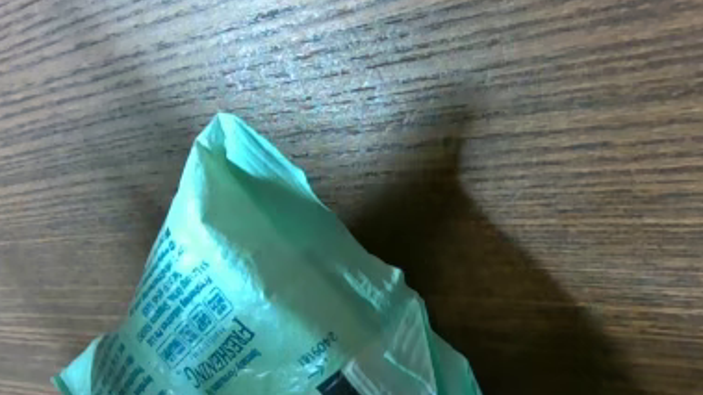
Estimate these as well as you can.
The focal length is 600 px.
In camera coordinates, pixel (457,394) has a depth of 9 centimeters.
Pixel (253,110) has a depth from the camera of 13 centimeters.
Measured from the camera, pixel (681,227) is 9 centimeters away.
